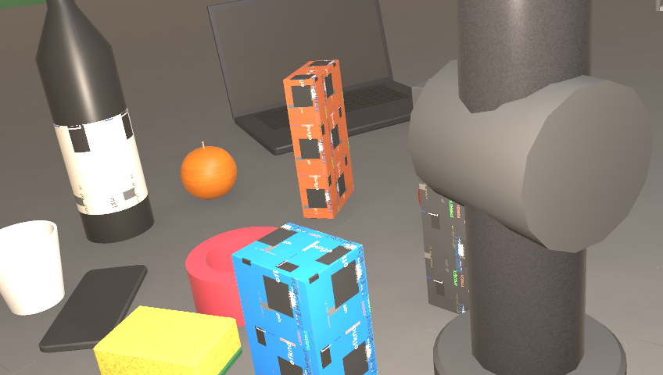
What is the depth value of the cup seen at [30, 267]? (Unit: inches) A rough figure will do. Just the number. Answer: 28
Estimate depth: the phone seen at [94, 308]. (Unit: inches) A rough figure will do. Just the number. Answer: 28
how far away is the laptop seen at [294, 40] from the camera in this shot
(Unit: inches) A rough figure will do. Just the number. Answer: 51
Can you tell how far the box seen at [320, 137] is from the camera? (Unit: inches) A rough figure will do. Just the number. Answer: 32
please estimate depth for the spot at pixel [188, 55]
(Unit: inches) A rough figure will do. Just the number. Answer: 77
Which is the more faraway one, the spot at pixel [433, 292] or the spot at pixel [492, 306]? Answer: spot at pixel [433, 292]
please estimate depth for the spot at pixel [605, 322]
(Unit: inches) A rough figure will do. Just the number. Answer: 24
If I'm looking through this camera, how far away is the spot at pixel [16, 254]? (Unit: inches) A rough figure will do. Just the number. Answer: 27
